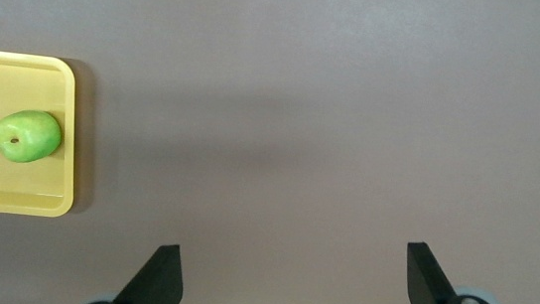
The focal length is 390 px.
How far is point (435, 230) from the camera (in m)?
0.67
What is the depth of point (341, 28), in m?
0.61
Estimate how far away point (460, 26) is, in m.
0.61
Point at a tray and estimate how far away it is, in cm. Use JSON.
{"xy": [41, 204], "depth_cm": 64.1}
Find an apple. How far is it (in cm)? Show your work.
Pixel: (29, 135)
Edge pixels: (31, 110), (31, 161)
Span in pixels = 161 − 110 = 51 px
Physical span ≈ 7.8 cm
Distance from the camera = focal length × physical span ÷ span in pixels = 390 × 7.8 ÷ 51 = 59.6 cm
